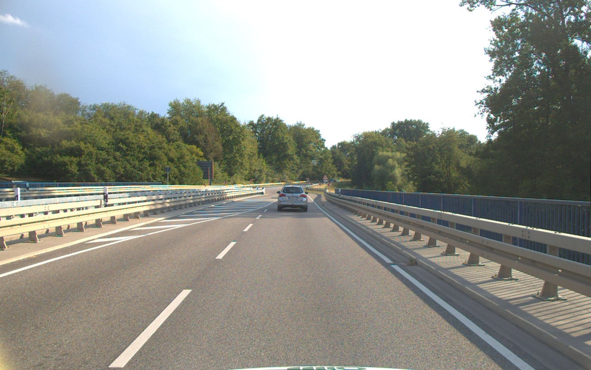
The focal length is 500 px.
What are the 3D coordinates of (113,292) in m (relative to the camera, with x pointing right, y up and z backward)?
(-2.61, -1.46, -6.94)

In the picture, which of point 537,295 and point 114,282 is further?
point 114,282

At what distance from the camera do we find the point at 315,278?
8.17 meters

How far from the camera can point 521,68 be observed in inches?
2157

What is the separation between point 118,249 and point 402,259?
21.0 ft

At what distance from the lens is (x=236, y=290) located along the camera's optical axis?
7076 millimetres

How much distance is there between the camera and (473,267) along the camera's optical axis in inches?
342

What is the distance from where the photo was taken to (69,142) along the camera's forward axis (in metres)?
76.3

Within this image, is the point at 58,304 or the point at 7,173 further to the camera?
the point at 7,173

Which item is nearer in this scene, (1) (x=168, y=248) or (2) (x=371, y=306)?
(2) (x=371, y=306)

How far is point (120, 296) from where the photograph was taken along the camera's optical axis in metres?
6.81

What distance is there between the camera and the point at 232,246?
12238mm

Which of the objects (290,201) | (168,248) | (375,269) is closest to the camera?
(375,269)

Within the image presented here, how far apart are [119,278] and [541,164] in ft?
163

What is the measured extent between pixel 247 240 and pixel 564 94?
1761 inches

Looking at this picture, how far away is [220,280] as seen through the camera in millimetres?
7841

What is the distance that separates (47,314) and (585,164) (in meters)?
51.6

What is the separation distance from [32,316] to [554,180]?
4728 cm

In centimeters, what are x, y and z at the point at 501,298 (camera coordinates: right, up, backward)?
(261, -143, -646)

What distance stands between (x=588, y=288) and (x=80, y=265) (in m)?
8.18

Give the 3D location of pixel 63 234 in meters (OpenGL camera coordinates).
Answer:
(-6.21, -1.31, -13.04)

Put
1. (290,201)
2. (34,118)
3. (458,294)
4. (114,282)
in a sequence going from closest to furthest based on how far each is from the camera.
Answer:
(458,294) < (114,282) < (290,201) < (34,118)

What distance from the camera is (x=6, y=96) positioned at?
7361 cm
